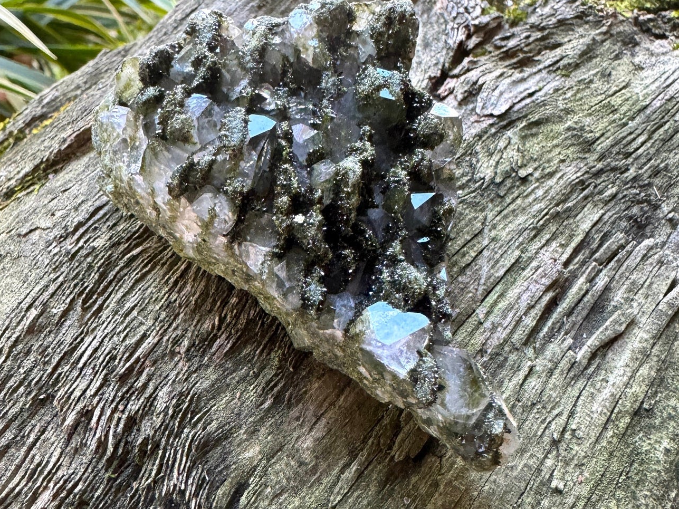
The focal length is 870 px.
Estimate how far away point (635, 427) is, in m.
0.13
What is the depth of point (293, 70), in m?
0.13
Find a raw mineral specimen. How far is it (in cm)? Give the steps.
Pixel: (313, 193)
Edges: (187, 26), (508, 453)
Span in the image = sqrt((508 - 187)^2 + (453 - 26)^2) = 534 px
Real span: about 7.8 cm
Depth = focal length * real span / span in the image = 870 * 7.8 / 534 = 12.7 cm
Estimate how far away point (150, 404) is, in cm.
13.3
